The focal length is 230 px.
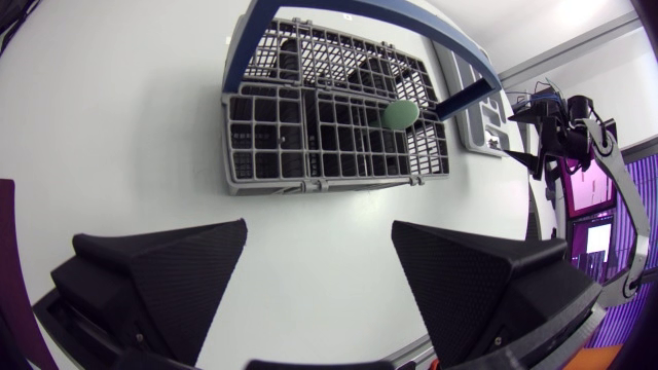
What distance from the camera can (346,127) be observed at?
196mm

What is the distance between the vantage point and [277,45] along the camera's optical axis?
167 mm

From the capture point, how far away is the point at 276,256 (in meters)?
0.253

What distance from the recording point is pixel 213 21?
0.900 feet

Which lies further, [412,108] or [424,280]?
[412,108]

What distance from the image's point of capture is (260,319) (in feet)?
0.748

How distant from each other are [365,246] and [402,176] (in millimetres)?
147

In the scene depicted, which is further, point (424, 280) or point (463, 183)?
point (463, 183)

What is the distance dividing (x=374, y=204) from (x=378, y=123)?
0.157 metres

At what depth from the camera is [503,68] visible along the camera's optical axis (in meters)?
0.945

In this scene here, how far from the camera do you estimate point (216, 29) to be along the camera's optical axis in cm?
27.4

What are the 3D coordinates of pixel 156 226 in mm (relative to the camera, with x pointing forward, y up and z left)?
(205, -65, 179)

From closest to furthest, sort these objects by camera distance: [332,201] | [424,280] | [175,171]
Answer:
[424,280] → [175,171] → [332,201]

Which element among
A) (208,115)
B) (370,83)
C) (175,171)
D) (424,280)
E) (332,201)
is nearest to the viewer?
(424,280)

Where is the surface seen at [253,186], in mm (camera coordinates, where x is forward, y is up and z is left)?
(143, -12, 42)

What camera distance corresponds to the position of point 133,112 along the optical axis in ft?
0.695

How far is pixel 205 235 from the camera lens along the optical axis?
0.245 ft

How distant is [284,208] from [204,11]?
321 millimetres

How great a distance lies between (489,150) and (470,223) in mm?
186

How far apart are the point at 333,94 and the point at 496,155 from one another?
0.547 metres

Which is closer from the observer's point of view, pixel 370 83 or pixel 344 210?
pixel 370 83

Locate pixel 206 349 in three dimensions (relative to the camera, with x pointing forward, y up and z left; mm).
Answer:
(191, -220, 136)

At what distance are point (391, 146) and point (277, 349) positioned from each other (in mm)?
278
